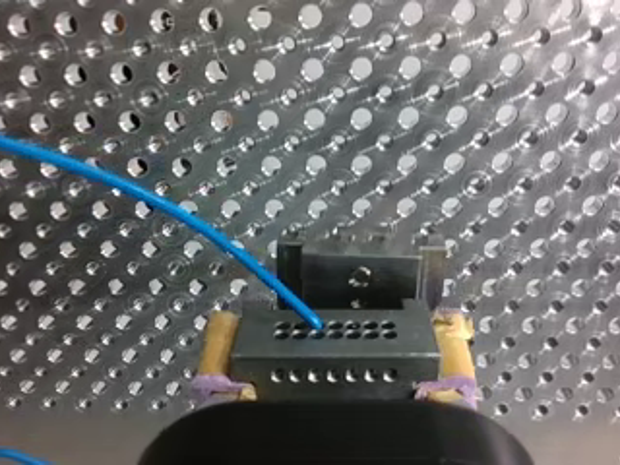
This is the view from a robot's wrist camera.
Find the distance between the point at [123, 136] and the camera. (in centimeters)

25.8

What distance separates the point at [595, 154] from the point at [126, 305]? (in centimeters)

22.7

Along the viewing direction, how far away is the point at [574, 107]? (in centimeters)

24.0

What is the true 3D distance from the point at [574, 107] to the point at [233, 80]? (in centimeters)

14.2

